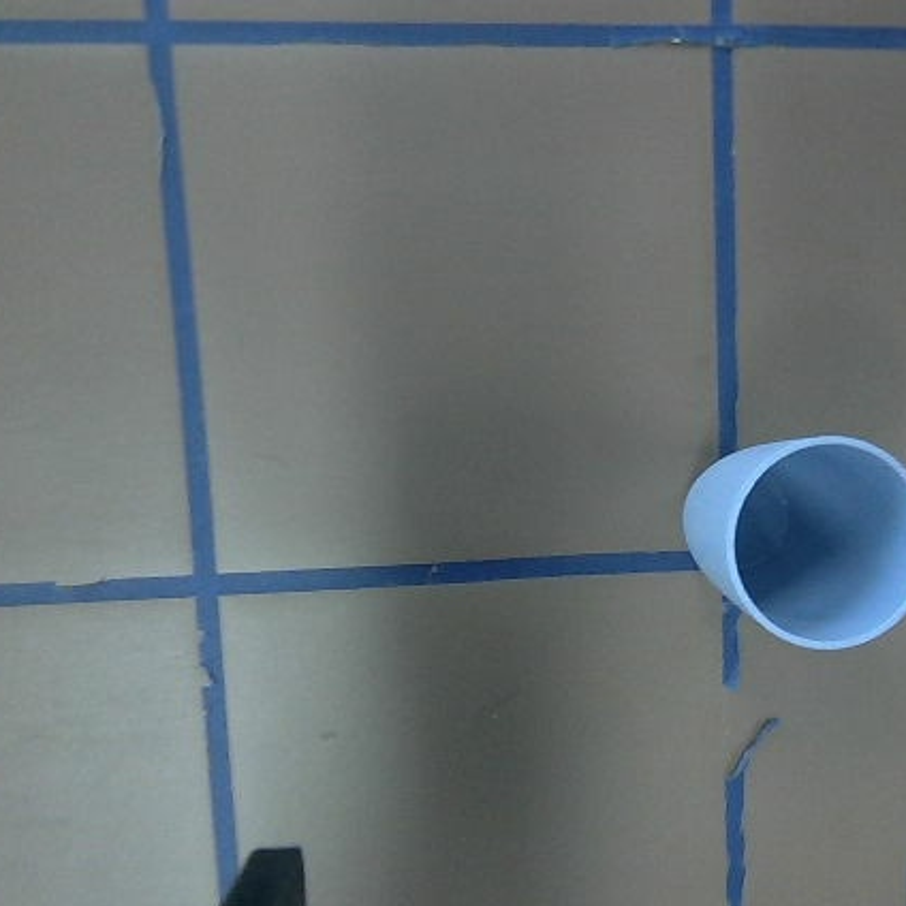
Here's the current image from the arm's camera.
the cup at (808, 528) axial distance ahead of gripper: 0.32 meters
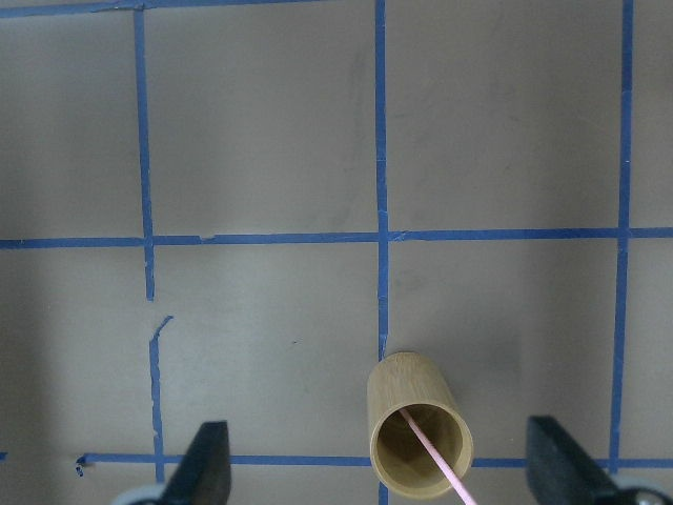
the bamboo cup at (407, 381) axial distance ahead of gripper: 0.25 meters
